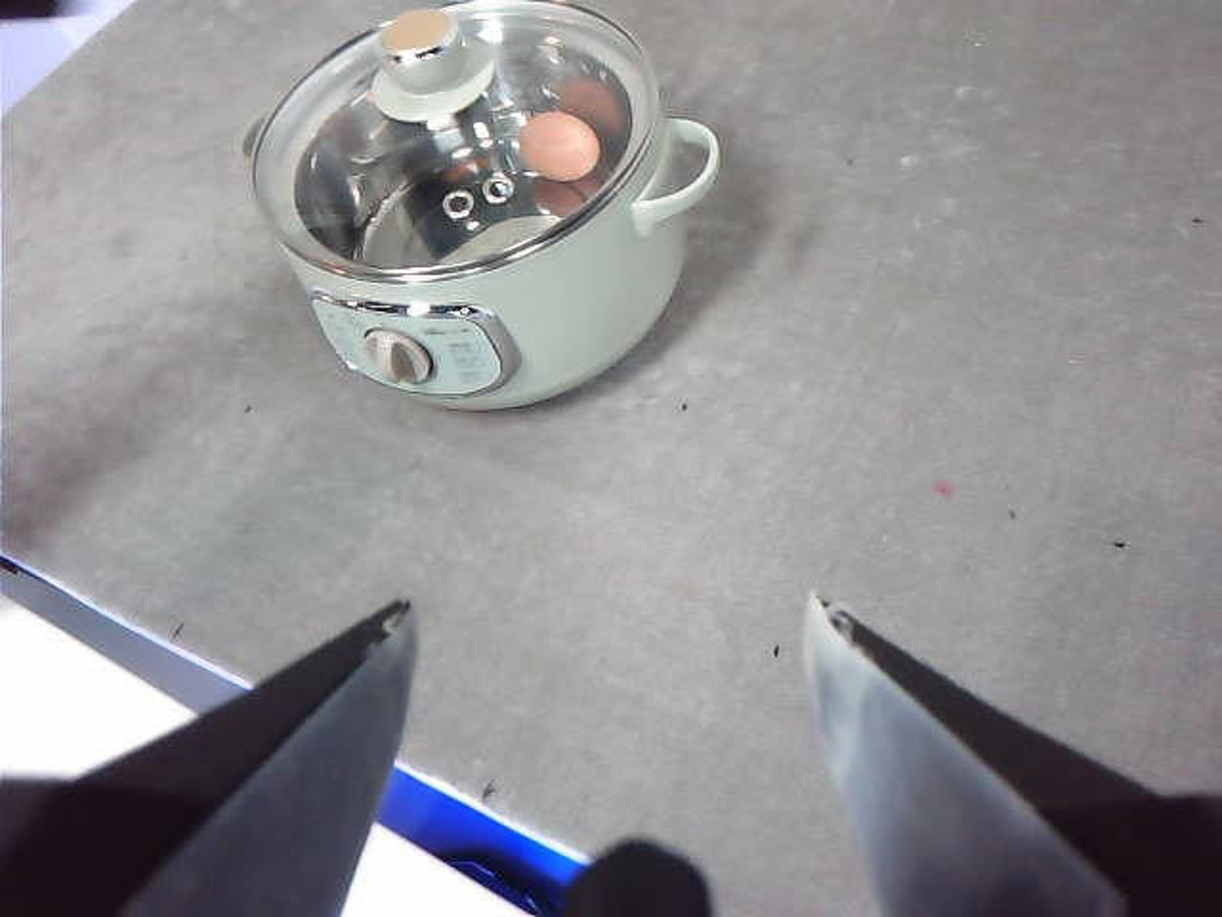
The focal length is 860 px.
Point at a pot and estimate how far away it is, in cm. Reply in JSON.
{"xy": [472, 201], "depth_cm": 57.9}
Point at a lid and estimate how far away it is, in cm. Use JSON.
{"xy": [468, 128], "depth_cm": 54.9}
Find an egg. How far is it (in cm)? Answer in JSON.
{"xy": [558, 144], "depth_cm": 55.4}
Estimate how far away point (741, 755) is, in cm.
41.9
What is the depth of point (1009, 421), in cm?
49.0
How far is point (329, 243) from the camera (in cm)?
50.6
